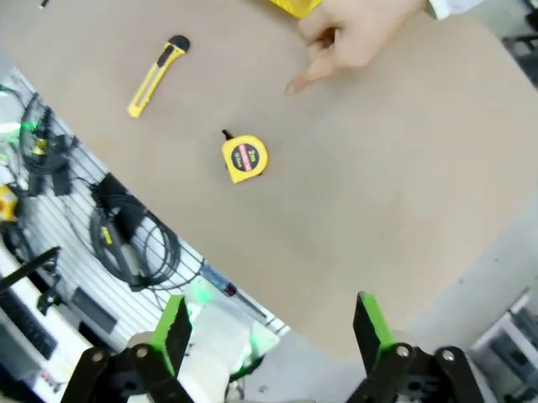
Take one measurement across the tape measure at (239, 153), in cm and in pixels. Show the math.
True size ~ 5.7 cm
Opposite edges: (225, 158), (264, 146)
Size in the image = sqrt((264 - 225)**2 + (158 - 146)**2) = 41 px
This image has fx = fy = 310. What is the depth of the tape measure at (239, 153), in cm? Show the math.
Depth = focal length * true size / size in the image = 310 * 5.7 / 41 = 43.1 cm
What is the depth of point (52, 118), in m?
0.608
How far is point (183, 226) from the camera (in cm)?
46.8
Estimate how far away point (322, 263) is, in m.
0.457
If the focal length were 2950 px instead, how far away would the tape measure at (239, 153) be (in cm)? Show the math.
Depth = focal length * true size / size in the image = 2950 * 5.7 / 41 = 410.1 cm
